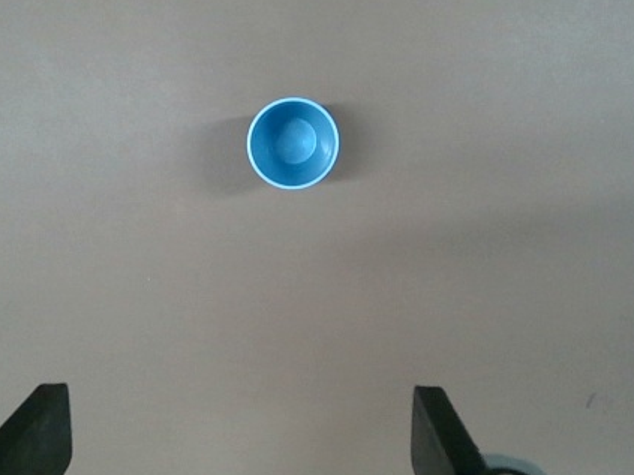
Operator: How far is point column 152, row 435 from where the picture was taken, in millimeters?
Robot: 639mm.
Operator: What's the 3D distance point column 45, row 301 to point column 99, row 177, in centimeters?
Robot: 14.7cm.
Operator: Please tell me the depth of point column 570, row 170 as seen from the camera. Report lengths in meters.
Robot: 0.615m.
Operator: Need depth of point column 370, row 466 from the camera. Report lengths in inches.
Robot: 26.0in.
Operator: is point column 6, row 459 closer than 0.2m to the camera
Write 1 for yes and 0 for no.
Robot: 1
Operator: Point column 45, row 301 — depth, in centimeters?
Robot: 60.5cm.
